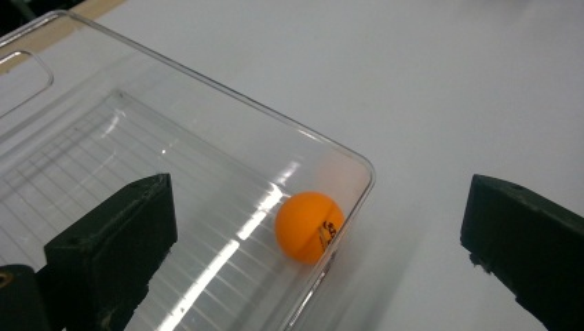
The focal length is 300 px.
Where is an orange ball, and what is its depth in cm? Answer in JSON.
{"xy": [309, 217], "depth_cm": 16.9}
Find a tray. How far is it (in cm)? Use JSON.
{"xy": [115, 117], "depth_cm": 26.7}
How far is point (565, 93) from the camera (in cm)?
25.2
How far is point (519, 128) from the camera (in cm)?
23.6
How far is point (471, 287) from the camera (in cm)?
17.8
